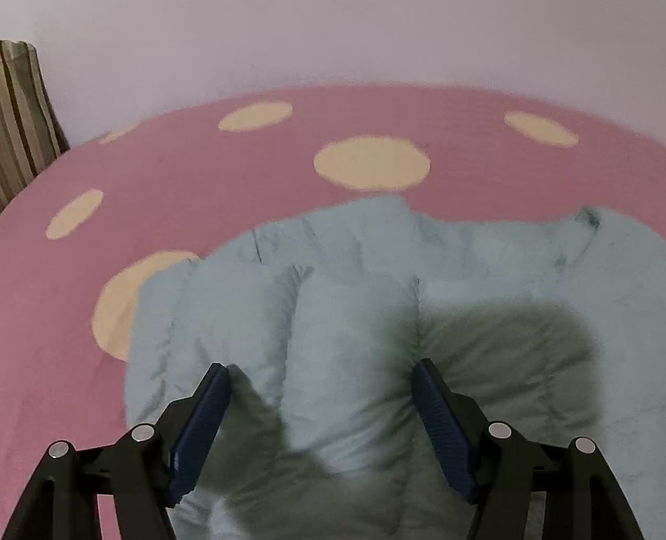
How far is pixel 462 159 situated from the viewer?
285 millimetres

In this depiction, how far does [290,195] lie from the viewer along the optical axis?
26.5cm

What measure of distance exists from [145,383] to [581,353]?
0.211 m

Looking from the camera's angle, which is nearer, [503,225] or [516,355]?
[516,355]

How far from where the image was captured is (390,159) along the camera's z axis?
0.956 ft

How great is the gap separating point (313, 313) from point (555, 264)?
6.17 inches

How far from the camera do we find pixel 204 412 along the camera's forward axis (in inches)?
3.34

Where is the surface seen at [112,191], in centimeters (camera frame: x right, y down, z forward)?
(-28.5, -10.7, 33.8)

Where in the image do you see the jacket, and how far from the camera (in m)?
(370,334), 0.119 m

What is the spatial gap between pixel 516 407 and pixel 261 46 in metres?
0.611

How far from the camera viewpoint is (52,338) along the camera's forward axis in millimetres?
185

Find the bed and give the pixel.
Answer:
(31, 355)

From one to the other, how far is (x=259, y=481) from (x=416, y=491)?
0.187 feet

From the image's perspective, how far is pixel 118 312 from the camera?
7.77 inches

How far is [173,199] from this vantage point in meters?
0.290

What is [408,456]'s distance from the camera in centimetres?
10.0

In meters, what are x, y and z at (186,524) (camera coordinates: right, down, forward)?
(-0.057, 0.100, 0.087)

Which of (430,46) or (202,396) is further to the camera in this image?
(430,46)

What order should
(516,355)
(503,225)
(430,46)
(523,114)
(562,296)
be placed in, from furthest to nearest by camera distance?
1. (430,46)
2. (523,114)
3. (503,225)
4. (562,296)
5. (516,355)
